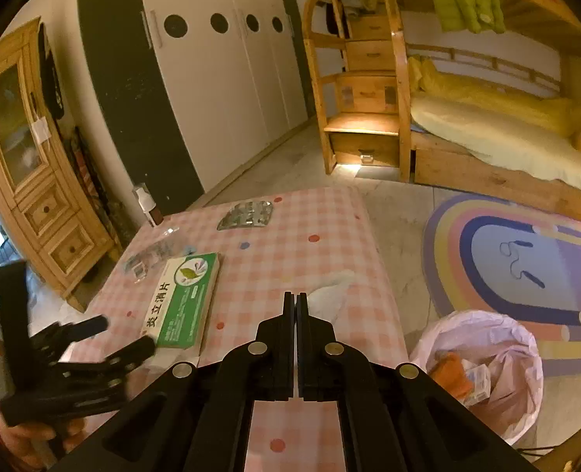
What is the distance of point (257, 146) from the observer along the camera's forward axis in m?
1.70

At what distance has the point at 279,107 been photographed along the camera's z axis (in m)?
1.82

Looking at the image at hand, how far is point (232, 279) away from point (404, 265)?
66.4 cm

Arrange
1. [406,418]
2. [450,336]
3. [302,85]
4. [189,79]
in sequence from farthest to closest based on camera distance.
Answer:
[302,85]
[189,79]
[450,336]
[406,418]

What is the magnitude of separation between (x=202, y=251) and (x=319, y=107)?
1.07 metres

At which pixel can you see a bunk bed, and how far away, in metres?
[486,133], 0.743 metres

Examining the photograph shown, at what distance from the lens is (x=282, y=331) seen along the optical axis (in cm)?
9.2

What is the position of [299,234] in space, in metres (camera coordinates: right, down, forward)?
(0.013, -0.002, 0.331)

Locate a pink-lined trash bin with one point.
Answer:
[482,371]

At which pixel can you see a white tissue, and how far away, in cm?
[329, 295], 24.4 cm

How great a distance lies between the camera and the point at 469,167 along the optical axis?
89.8 centimetres

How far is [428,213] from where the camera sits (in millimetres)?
933

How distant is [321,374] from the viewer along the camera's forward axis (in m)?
0.07

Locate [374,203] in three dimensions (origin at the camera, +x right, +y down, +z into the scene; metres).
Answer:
(0.394, -0.154, 1.068)

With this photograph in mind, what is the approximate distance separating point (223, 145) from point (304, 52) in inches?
60.36

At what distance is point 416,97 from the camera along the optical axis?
3.497 ft

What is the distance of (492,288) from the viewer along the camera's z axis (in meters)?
0.58

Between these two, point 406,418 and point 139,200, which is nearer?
point 406,418

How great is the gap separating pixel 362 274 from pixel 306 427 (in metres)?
0.17

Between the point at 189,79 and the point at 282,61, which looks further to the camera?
the point at 282,61
